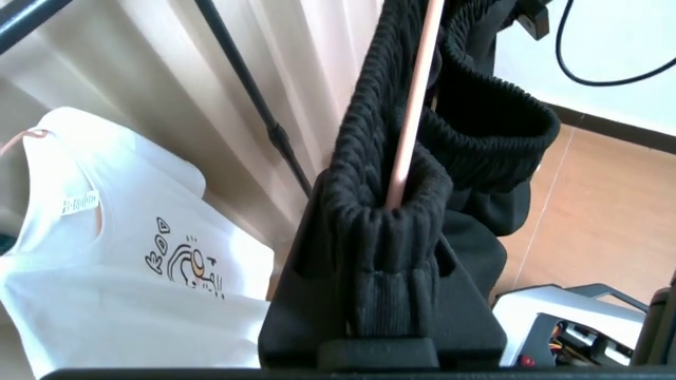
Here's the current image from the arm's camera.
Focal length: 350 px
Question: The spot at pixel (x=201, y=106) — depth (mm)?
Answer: 710

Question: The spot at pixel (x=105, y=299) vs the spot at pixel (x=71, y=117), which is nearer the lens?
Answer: spot at pixel (x=105, y=299)

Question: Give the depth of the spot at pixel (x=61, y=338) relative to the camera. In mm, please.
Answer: 302

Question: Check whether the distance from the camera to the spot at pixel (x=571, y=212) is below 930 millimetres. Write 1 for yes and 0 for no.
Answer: 0

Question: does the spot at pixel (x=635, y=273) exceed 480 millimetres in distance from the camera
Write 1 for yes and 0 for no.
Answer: 1

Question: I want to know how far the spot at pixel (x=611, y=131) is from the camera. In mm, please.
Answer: 1411

